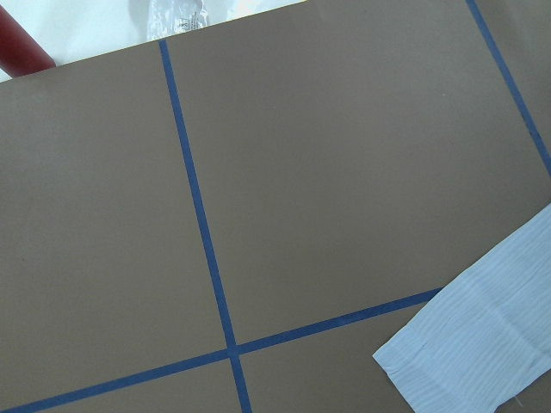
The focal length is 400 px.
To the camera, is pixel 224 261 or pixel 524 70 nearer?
pixel 224 261

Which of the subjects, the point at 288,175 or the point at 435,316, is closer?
the point at 435,316

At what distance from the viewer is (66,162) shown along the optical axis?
1.589 ft

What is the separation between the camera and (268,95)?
494 mm

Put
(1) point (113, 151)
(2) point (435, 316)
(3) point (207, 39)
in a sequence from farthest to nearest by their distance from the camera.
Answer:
(3) point (207, 39) → (1) point (113, 151) → (2) point (435, 316)

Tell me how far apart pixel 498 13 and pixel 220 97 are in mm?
369

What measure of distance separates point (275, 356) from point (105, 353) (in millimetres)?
181

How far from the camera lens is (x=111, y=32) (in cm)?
61.1

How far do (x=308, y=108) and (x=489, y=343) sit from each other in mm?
325

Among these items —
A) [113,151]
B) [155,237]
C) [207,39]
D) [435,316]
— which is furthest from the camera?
[207,39]

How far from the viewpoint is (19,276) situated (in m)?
0.452

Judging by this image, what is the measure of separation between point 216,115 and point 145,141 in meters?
0.092

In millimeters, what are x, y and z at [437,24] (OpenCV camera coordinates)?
(206, -235, 508)

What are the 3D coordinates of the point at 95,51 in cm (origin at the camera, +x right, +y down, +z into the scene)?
(-27.1, -23.8, 60.3)

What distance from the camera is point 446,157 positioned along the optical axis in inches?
18.24

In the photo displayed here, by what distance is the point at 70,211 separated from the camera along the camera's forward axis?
468 mm

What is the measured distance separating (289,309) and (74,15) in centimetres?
56.2

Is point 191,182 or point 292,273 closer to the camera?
point 292,273

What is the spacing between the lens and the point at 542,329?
410mm

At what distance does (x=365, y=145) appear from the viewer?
471 millimetres

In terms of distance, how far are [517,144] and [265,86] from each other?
305 mm

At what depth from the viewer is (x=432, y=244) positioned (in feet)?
1.441

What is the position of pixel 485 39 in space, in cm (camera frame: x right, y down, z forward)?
(26.3, -21.3, 49.9)
